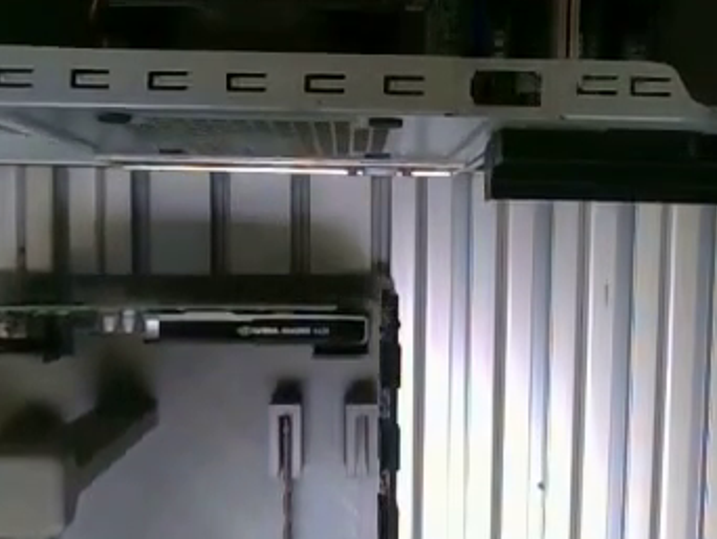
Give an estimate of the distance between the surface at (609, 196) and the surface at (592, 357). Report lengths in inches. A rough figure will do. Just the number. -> 6
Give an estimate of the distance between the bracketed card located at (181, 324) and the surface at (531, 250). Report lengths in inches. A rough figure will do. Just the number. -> 7
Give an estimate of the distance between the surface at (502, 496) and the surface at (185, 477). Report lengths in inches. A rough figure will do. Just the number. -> 6
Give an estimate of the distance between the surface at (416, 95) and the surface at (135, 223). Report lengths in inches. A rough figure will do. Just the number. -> 8
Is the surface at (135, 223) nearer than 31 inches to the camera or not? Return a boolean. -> True
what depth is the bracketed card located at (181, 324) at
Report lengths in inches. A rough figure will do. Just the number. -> 13
